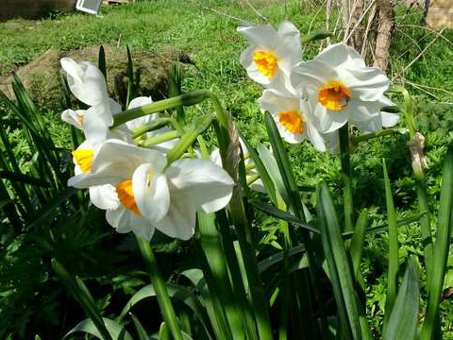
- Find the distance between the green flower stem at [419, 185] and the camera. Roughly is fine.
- 39 centimetres
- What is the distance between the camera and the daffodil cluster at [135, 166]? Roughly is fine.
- 32 centimetres
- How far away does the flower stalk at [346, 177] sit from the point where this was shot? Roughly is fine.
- 39 centimetres
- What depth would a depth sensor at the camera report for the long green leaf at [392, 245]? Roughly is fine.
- 39 centimetres
